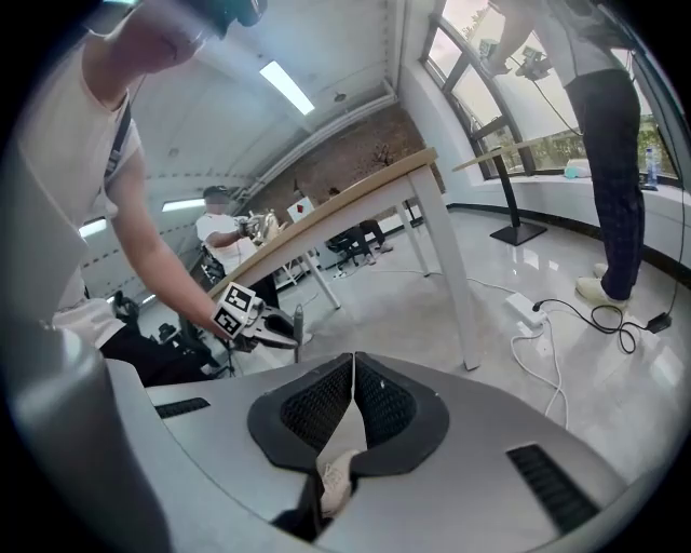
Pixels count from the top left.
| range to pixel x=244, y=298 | 29.6 cm. |
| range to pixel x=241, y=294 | 29.5 cm. |
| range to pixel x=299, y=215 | 289.4 cm. |
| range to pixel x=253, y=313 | 31.0 cm. |
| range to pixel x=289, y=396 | 6.0 cm. |
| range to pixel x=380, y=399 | 7.5 cm. |
